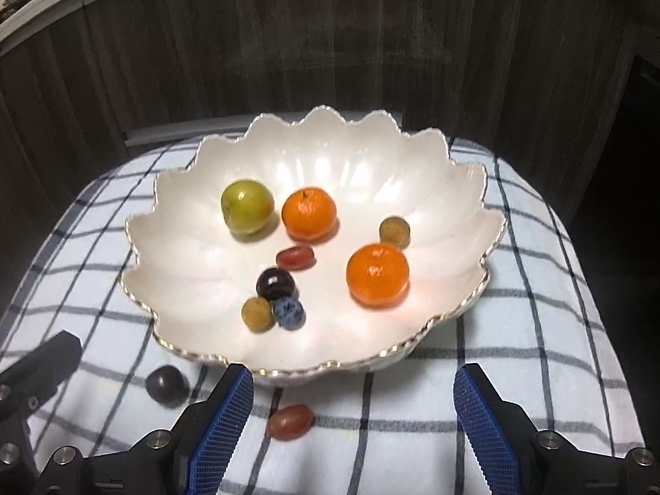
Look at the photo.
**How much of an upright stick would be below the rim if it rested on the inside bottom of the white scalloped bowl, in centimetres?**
6.1

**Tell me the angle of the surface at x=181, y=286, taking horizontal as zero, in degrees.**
46

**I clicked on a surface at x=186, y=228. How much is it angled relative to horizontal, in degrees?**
51

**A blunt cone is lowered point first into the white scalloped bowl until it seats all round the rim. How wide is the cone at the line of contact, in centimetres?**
27.3

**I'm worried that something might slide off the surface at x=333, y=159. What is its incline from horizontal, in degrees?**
47

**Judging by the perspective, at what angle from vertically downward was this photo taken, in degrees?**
45

